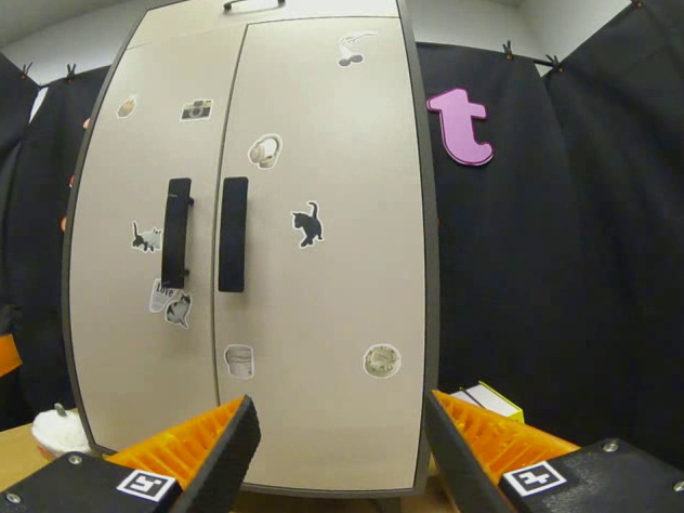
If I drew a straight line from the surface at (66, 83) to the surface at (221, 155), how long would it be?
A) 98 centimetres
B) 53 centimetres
A) 98 centimetres
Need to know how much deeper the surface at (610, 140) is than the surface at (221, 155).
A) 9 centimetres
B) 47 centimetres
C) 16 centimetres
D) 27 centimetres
D) 27 centimetres
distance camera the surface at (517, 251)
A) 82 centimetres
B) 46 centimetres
A) 82 centimetres
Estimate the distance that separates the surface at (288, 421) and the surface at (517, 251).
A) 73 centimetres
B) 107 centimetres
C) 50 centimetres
A) 73 centimetres
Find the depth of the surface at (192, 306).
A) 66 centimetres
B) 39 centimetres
B) 39 centimetres
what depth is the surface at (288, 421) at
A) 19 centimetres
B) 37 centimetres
B) 37 centimetres
